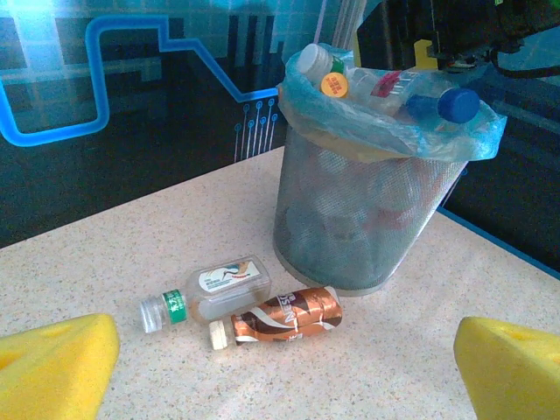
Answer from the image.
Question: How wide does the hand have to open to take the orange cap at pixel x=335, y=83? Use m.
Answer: 0.028 meters

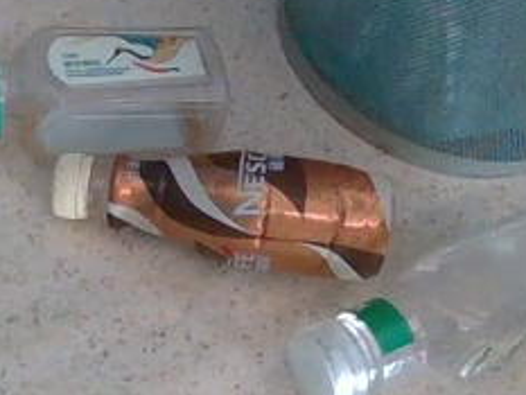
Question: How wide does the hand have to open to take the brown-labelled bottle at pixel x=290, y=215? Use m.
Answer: 0.051 meters

